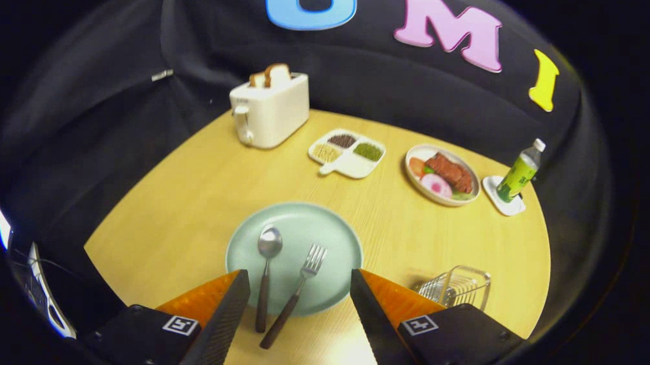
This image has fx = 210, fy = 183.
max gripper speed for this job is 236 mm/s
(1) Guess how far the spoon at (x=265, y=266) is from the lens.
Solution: About 28.2 centimeters.
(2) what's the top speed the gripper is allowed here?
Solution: 236 mm/s
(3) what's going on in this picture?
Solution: a gripper is over a light wooden table set with cutlery on a plate, a toaster with bread, dishes of food, a bottle and a small wire rack, with colorful letters on a dark backdrop.
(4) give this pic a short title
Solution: tabletop meal setup
